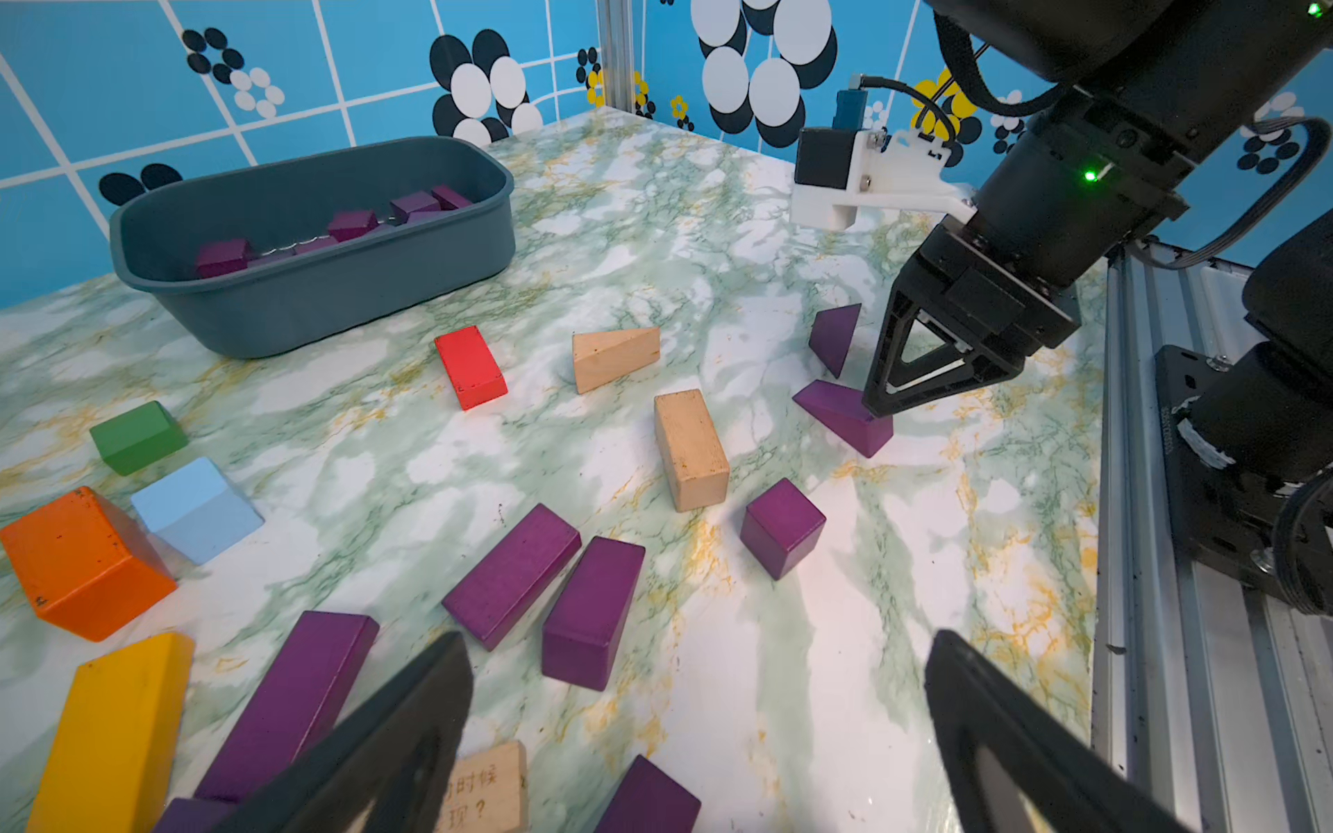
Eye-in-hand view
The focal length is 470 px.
Along the image's vertical axis, the purple wedge is displaced from the purple block at 647,796 in this direction: up.
Horizontal move in the image needed to bring the purple wedge to the purple bar: left.
With the purple block at 647,796 as reference, camera depth of the purple wedge: farther.
